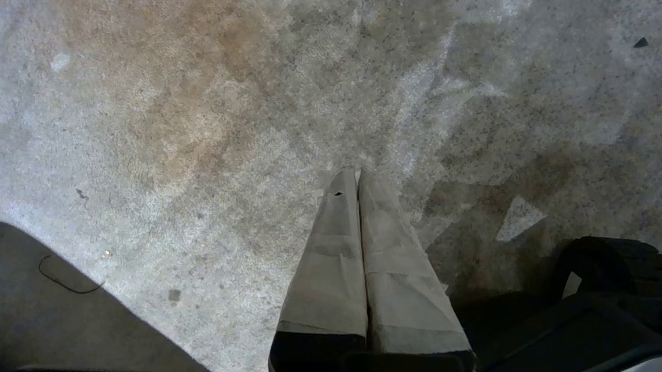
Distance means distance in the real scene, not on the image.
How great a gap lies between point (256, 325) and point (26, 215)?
35.8 cm

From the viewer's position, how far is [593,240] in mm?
442

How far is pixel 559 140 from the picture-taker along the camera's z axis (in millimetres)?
453

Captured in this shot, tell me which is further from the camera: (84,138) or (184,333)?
(184,333)

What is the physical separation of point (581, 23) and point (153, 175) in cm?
54.2

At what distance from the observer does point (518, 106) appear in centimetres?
44.3

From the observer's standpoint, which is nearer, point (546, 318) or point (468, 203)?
point (546, 318)

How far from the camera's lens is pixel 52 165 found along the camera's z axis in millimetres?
473

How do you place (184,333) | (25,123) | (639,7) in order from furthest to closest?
1. (184,333)
2. (25,123)
3. (639,7)

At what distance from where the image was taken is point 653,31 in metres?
0.42

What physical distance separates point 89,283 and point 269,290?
0.882 ft

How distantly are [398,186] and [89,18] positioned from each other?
16.64 inches

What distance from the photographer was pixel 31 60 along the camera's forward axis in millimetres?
437

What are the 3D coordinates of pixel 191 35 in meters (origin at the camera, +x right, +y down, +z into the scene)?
(-0.164, -0.176, 0.427)

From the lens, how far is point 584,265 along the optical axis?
17.39 inches

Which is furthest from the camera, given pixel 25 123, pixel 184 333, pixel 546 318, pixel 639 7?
pixel 184 333

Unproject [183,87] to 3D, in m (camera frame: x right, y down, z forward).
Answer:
(-0.181, -0.120, 0.442)

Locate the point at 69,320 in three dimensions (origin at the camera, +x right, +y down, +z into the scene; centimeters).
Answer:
(-40.3, 20.8, 53.8)

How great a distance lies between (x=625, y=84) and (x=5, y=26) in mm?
732

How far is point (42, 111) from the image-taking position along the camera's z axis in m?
0.45

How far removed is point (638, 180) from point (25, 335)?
900mm

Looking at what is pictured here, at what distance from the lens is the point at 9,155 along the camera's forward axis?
0.47m

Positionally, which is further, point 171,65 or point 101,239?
point 101,239
